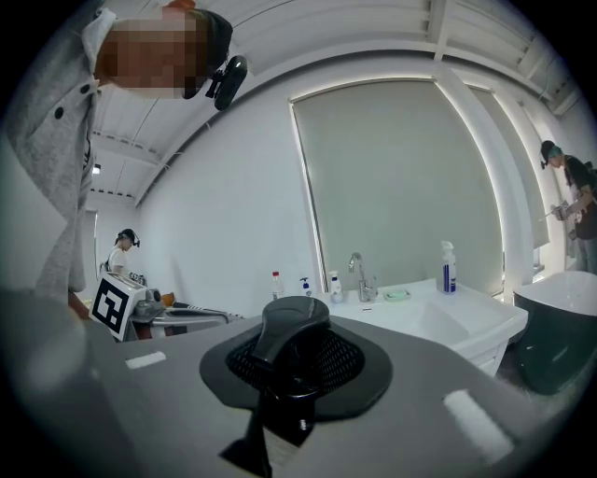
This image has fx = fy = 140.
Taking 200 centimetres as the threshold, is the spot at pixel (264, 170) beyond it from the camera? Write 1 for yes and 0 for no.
0
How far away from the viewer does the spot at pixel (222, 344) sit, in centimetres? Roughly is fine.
5 centimetres
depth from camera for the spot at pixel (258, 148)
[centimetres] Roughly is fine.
102 centimetres
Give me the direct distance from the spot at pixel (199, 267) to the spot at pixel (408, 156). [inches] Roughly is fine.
81 inches
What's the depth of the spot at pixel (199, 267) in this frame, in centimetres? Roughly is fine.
126 centimetres
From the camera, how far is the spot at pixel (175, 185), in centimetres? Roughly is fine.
148 centimetres
